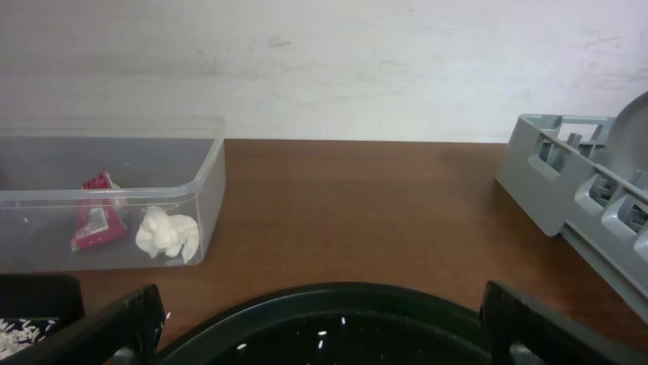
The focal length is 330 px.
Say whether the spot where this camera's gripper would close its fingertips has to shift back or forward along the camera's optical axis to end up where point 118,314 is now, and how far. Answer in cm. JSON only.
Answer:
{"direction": "back", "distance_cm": 2.0}

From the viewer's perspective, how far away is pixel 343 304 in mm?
289

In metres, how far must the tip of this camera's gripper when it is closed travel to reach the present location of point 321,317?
0.20

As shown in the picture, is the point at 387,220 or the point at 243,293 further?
the point at 387,220

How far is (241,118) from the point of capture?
0.59m

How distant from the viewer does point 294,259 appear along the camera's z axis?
34.7cm

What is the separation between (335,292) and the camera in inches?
11.40

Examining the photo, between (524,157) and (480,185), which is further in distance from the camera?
(480,185)

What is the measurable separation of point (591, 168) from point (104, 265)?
505mm

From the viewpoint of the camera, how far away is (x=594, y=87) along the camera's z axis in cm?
60.0

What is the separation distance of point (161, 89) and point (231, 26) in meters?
0.16

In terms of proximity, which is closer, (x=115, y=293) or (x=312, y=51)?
(x=115, y=293)

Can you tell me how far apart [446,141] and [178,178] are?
0.48 meters

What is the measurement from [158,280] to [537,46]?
0.67 m

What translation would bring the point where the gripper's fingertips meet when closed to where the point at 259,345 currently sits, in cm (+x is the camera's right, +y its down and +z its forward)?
(-5.0, 9.4, 16.3)

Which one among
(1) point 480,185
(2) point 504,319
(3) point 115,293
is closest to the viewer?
(2) point 504,319

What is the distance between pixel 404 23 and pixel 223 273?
1.525ft

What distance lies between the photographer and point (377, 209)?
0.43 m

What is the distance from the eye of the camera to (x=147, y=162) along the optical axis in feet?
1.48

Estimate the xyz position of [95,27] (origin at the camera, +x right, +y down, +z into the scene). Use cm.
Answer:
(-35.6, -24.1, 50.5)

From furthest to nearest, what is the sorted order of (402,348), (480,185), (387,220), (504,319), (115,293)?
(480,185)
(387,220)
(115,293)
(402,348)
(504,319)

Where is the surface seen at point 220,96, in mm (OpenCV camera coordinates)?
(-183, -151, 573)

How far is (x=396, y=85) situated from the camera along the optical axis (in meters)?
0.58

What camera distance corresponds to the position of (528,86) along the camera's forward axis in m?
0.59

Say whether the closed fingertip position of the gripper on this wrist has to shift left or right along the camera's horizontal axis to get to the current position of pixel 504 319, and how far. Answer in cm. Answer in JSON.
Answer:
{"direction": "right", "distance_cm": 4.8}

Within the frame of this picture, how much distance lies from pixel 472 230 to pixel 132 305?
395mm

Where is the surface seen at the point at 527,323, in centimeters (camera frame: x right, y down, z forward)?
(4.7, 3.2, 7.5)
